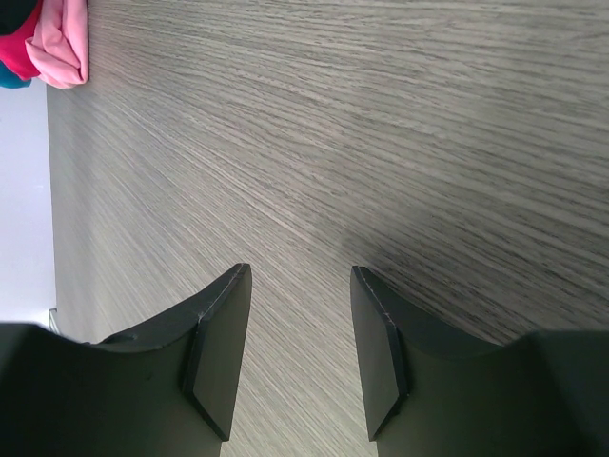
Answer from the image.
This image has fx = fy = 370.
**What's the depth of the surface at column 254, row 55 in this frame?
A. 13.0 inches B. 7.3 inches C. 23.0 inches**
B

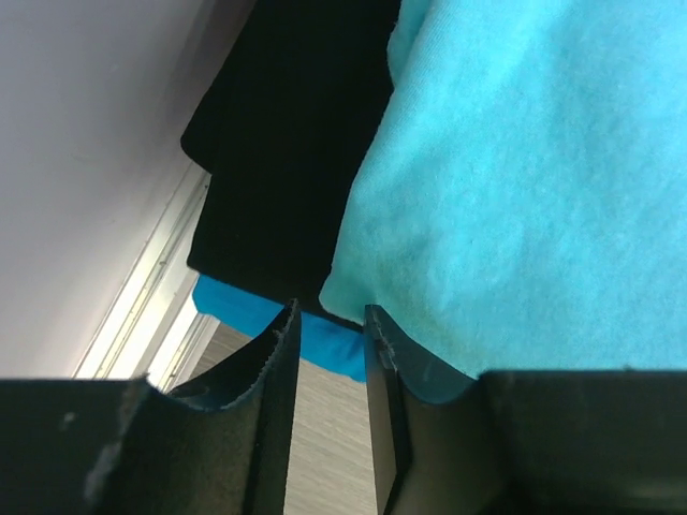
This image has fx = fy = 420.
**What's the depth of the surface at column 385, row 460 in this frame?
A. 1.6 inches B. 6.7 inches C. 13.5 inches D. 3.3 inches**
D

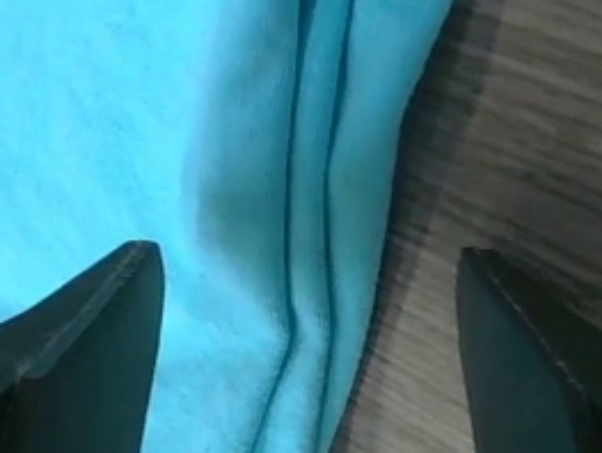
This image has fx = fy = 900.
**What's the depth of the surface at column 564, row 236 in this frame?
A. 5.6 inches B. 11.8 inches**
A

